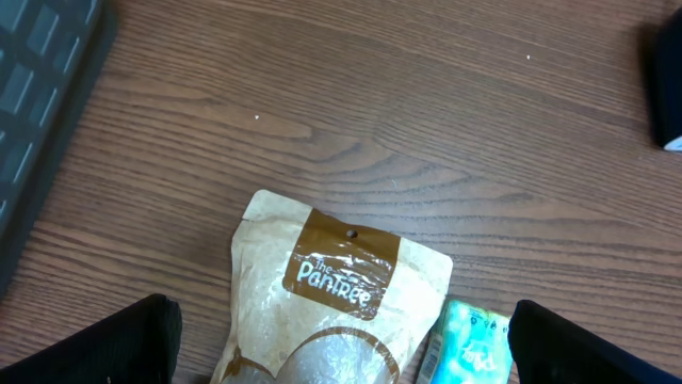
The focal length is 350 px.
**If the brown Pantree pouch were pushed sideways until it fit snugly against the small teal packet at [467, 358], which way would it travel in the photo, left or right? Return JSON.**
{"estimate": "right"}

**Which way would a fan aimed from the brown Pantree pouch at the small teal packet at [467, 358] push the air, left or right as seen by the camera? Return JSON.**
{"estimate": "right"}

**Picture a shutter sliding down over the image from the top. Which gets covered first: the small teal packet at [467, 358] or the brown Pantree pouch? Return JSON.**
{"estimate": "the brown Pantree pouch"}

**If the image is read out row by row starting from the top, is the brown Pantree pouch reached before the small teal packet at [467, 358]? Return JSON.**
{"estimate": "yes"}

